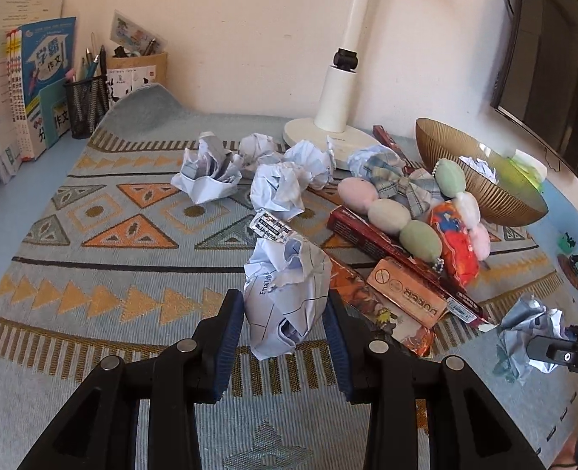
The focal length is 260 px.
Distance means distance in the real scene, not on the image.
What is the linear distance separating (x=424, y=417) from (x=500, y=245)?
0.902 feet

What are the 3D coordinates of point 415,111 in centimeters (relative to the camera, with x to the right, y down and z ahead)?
(25.7, -24.5, 43.9)

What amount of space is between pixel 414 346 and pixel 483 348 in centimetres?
8.4

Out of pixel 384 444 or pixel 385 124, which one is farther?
pixel 385 124

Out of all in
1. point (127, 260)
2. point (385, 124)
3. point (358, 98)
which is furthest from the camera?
point (385, 124)

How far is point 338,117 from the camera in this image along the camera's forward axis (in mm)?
359

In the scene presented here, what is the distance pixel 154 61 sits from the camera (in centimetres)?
25.8

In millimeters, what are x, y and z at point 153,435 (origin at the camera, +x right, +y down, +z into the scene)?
(-30, 46, 40)

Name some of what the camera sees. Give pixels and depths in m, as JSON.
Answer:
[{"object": "patterned mat", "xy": [113, 252], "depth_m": 0.166}, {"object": "bowl", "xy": [479, 188], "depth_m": 0.246}, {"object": "crumpled paper ball", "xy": [285, 294], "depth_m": 0.096}, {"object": "card box", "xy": [408, 292], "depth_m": 0.148}]

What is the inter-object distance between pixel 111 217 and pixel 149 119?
192 millimetres

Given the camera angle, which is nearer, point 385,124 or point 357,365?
point 357,365

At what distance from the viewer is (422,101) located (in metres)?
0.425

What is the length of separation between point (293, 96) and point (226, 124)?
0.125 m

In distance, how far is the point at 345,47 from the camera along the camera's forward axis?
0.958 feet

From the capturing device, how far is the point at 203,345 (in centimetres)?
7.7

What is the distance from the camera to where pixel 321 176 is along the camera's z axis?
255 mm

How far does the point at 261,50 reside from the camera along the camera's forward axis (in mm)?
335

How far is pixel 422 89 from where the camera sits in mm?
407
